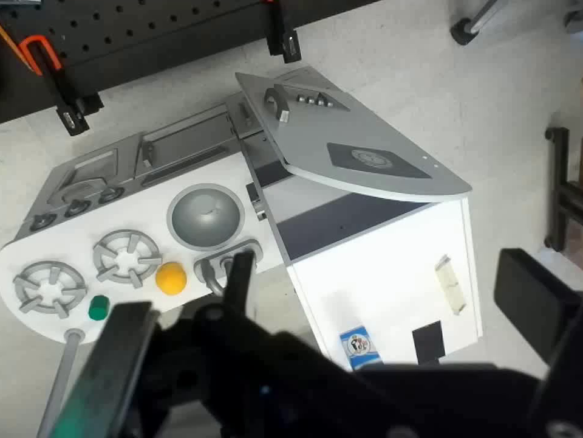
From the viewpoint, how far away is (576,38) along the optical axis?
4.678 feet

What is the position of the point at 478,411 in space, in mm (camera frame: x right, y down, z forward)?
(36, 37, 85)

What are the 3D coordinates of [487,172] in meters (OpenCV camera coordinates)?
(0.710, -0.169, 1.605)

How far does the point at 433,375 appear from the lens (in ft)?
0.311

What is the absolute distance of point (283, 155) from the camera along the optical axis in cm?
54.0

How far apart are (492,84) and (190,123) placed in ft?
3.194

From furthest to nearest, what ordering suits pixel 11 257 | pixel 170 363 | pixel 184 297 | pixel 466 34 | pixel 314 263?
pixel 466 34 → pixel 184 297 → pixel 11 257 → pixel 314 263 → pixel 170 363

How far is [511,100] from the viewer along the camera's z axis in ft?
4.875

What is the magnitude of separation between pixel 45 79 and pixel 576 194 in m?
1.689

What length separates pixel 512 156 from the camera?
1595 mm

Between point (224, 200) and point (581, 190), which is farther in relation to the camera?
point (581, 190)

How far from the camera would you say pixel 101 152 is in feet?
3.993

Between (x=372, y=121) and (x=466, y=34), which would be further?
(x=466, y=34)

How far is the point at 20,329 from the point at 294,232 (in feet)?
4.229

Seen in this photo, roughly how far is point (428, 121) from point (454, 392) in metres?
1.474

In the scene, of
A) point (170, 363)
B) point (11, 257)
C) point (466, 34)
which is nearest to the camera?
point (170, 363)

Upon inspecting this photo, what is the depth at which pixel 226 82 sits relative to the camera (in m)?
1.259

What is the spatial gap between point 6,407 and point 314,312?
1.589m

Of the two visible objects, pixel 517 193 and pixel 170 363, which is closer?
pixel 170 363

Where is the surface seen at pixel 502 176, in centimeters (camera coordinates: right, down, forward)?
(77.8, -15.6, 163.1)

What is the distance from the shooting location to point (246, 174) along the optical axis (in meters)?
0.919

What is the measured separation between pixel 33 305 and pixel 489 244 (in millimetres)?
1580

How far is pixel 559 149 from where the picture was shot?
1566 mm
